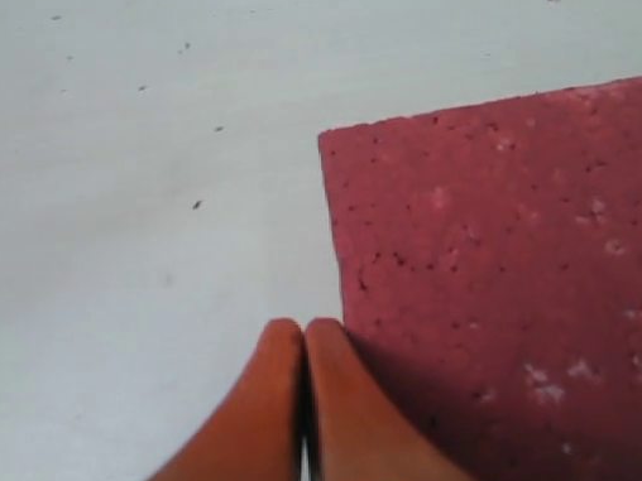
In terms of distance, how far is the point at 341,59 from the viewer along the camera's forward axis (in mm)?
195

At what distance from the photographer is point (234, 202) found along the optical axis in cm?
17.9

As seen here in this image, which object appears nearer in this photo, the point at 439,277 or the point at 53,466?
the point at 439,277

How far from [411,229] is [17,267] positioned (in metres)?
0.120

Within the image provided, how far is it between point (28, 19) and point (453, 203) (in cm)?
17.5

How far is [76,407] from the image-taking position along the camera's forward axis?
0.529 feet

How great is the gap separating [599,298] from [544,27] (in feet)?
0.376

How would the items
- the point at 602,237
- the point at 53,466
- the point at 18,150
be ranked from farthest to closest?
the point at 18,150, the point at 53,466, the point at 602,237

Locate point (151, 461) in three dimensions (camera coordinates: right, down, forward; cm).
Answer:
(-4.2, 5.4, 15.5)

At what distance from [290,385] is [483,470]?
37 millimetres

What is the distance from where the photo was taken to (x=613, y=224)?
0.114 metres

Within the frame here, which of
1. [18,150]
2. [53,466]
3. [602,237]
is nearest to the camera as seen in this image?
[602,237]

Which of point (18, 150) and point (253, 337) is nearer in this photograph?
point (253, 337)

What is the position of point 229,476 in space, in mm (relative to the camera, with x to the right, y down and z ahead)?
(-10, 26, 70)

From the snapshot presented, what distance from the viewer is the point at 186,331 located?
0.166 m

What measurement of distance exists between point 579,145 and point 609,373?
0.136ft

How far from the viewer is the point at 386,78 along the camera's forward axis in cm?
19.1

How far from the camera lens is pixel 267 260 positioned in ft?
0.563

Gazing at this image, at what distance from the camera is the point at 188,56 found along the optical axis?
201 mm

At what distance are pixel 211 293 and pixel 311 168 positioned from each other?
4.6 centimetres

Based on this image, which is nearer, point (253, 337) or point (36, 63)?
point (253, 337)

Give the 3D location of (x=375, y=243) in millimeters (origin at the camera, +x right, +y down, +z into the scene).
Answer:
(10, 0, 118)

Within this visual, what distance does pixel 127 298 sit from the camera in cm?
17.1
